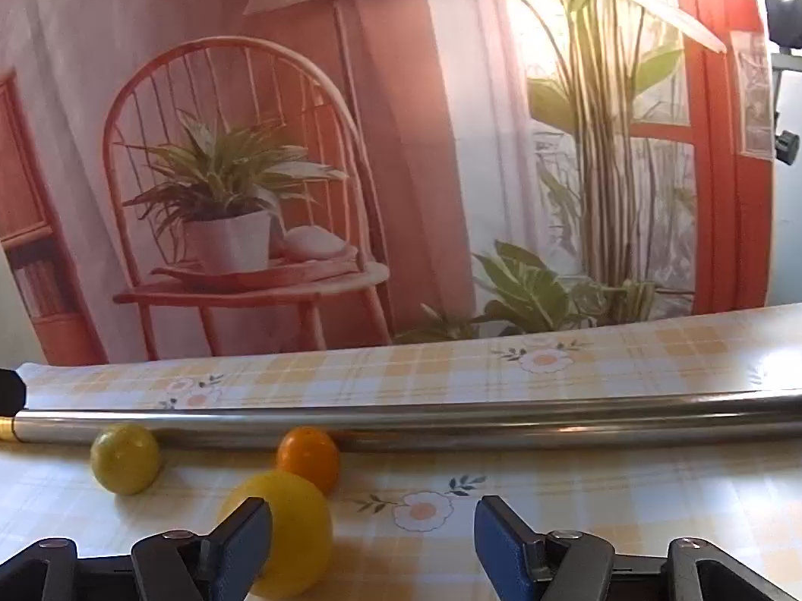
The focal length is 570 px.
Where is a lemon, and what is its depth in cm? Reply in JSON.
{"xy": [300, 552], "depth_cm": 24.2}
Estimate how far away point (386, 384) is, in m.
0.421
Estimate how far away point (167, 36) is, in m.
0.638
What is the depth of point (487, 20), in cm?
54.6
